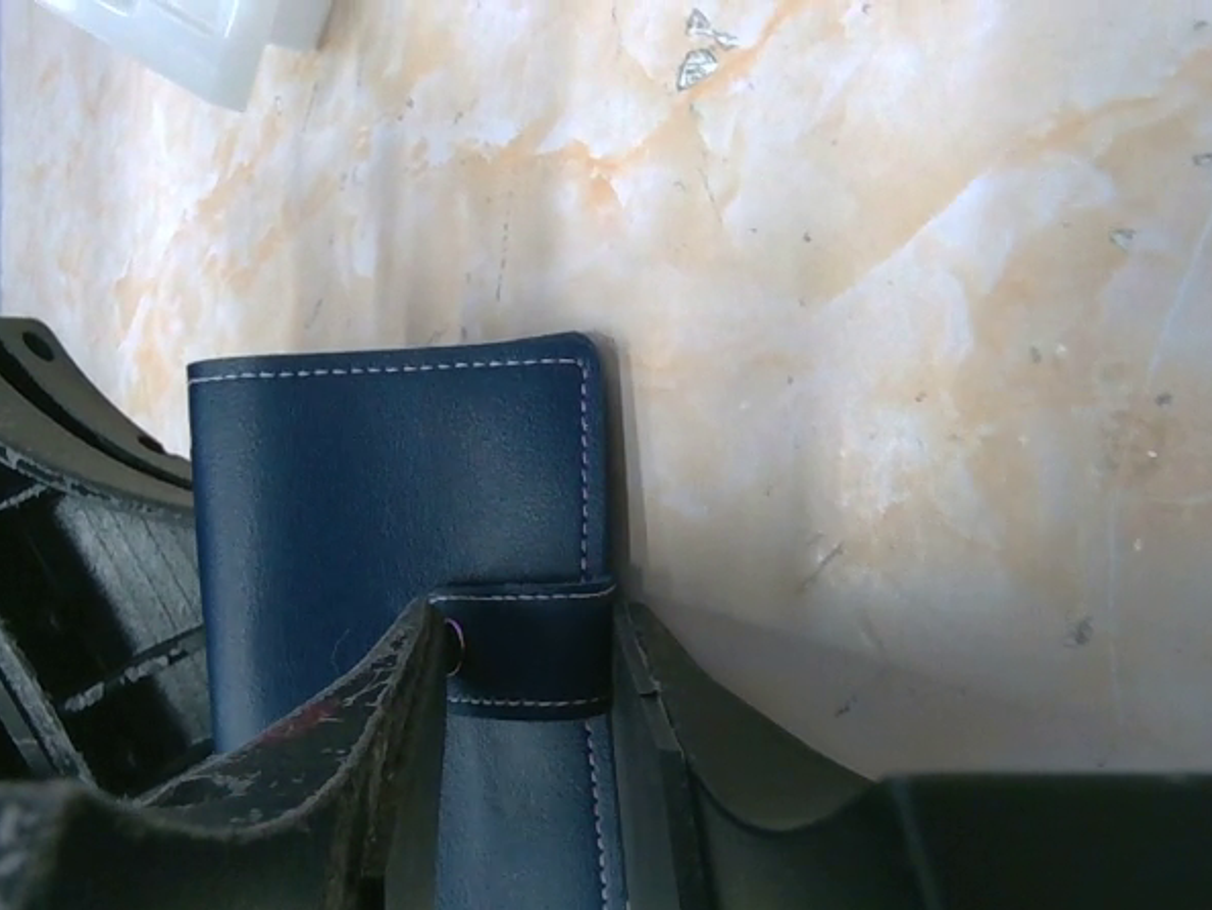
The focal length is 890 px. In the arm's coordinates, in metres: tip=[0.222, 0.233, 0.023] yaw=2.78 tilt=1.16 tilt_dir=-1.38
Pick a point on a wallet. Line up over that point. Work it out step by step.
Wallet: at (400, 468)
Going straight down, the gripper lands at: (542, 617)
Offset right in the picture ~ -0.019 m
Offset up in the picture ~ 0.025 m
Picture right, in the arm's axes = (cos(yaw), sin(yaw)) = (cos(2.78), sin(2.78)) = (-0.935, 0.354)
Picture up, in the arm's axes = (-sin(yaw), cos(yaw)) = (-0.354, -0.935)
Move = offset right * picture right + offset up * picture up = -0.019 * (-0.935, 0.354) + 0.025 * (-0.354, -0.935) = (0.009, -0.030) m
New position = tip + move = (0.222, 0.233) + (0.009, -0.030) = (0.231, 0.203) m
Length of the move = sqrt(0.009**2 + (-0.030)**2) = 0.031 m
Lined up before moving (within 0.02 m)? 0.031 >= 0.02, so no
